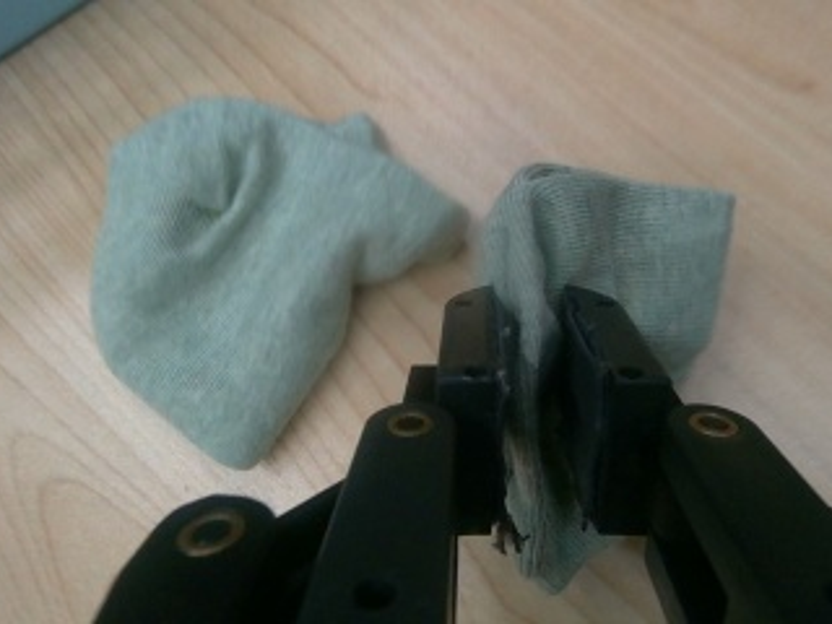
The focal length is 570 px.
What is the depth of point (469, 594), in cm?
13.0
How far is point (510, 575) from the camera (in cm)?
13.1
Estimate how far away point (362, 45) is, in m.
0.173
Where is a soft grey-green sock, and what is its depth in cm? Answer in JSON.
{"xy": [269, 214], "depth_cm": 13.5}
